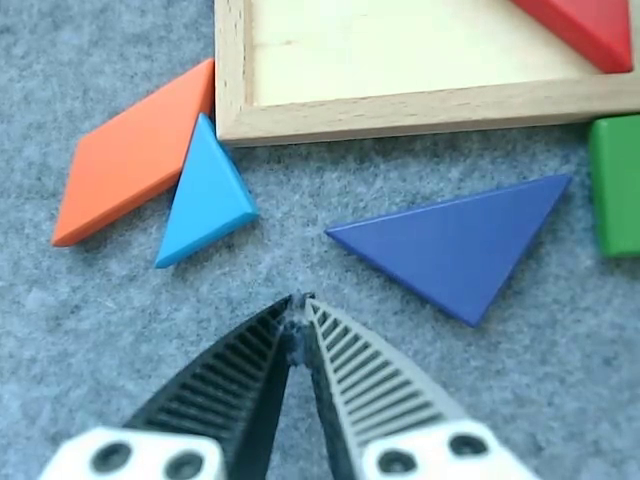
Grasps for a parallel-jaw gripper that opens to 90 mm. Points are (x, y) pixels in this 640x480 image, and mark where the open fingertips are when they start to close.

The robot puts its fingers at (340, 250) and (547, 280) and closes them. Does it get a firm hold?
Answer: No

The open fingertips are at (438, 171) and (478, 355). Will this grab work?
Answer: Yes

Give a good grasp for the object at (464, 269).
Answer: [[429, 164], [478, 365]]

